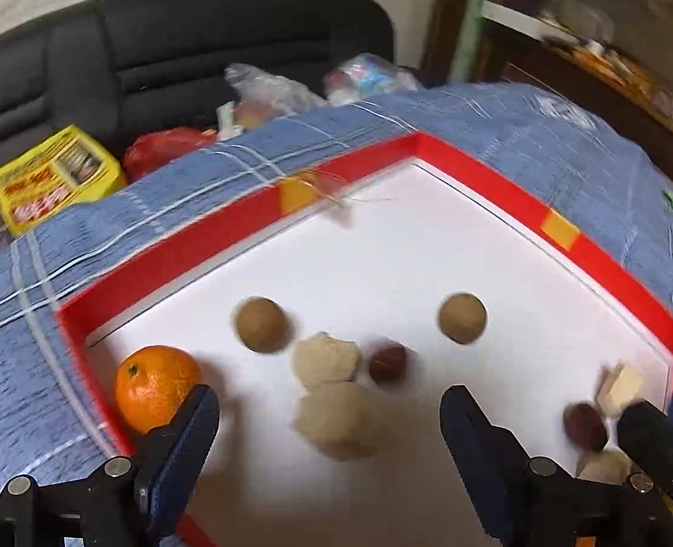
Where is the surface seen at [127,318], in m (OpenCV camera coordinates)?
(-0.094, 0.019, 0.147)

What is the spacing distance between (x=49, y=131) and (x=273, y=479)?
0.989 metres

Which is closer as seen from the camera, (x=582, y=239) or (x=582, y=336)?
(x=582, y=336)

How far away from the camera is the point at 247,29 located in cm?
84.6

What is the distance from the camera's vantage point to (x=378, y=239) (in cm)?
20.6

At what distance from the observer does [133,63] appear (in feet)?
2.384

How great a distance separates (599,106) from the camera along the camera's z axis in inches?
26.51

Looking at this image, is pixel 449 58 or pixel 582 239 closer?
pixel 582 239

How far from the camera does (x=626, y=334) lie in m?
0.188

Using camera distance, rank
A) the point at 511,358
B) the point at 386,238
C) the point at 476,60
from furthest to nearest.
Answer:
1. the point at 476,60
2. the point at 386,238
3. the point at 511,358

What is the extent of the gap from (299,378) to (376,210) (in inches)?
4.83

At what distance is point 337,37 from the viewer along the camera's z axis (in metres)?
0.986

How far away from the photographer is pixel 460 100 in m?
0.397

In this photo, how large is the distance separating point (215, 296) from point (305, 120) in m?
0.194

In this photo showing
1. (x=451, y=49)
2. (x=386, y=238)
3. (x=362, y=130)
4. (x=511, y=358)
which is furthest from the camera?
(x=451, y=49)

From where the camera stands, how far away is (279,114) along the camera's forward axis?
0.759m

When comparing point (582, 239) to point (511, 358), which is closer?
point (511, 358)

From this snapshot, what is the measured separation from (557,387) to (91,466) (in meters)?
0.210

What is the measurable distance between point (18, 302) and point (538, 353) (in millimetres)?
265

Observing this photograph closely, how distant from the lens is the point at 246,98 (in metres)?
0.762

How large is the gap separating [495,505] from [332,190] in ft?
0.606

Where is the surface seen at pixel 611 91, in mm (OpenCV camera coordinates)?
(661, -449, 629)

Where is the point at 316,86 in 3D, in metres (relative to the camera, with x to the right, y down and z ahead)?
(-0.053, -0.538, 0.969)
